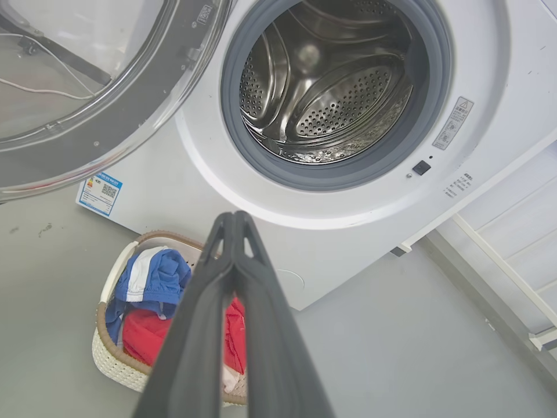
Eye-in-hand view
Report the depth value at the white laundry basket at (109, 353).
Answer:
0.351 metres
Check which of the surface at (513, 391) and the surface at (149, 244) is farther from the camera.
Answer:
The surface at (513, 391)
is the surface at (267, 217) more distant from the lens than the surface at (507, 214)
Answer:
No
Estimate how far the white laundry basket at (109, 353) lies from the surface at (389, 167) in the physical scene.
Answer:
0.521 metres
